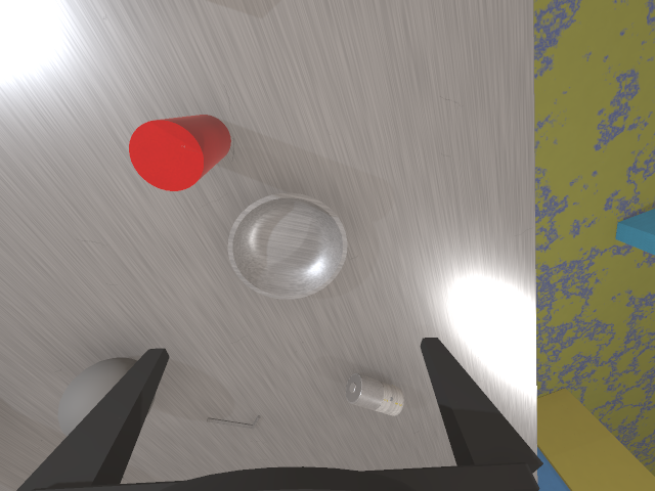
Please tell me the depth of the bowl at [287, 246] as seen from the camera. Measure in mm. 207mm
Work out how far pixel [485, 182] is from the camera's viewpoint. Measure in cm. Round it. 21cm
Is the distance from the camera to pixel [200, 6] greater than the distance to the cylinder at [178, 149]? Yes
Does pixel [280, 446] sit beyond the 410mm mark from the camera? No
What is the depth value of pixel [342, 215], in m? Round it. 0.21m
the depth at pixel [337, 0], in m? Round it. 0.15m
